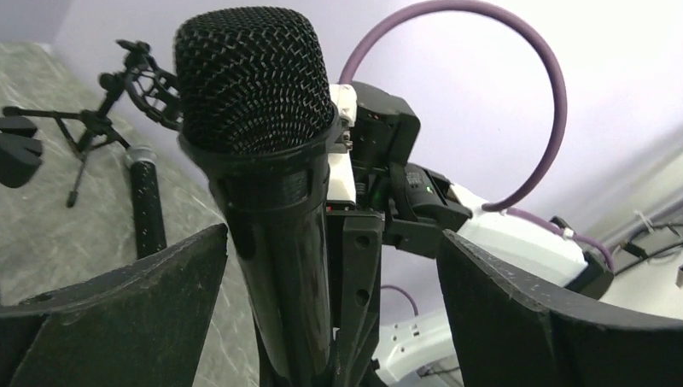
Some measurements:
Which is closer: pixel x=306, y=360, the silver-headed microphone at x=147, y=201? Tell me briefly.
Closer: pixel x=306, y=360
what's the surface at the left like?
grey, mottled flat surface
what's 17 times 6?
102
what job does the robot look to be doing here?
handling a microphone
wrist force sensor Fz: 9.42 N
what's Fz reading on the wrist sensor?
Fz is reading 9.42 N.
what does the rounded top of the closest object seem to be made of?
black metal mesh
